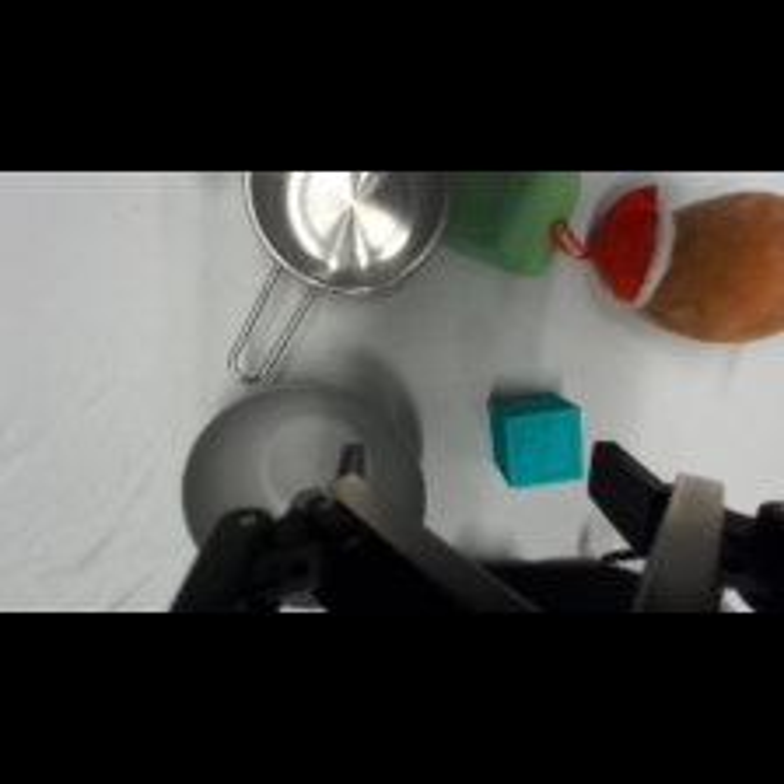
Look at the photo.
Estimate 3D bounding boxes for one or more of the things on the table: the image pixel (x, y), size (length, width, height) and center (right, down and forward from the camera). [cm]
1. teal cube: [537, 439], [6.5, 6.3, 4.4], [11.1, 3.6, 33.5] cm

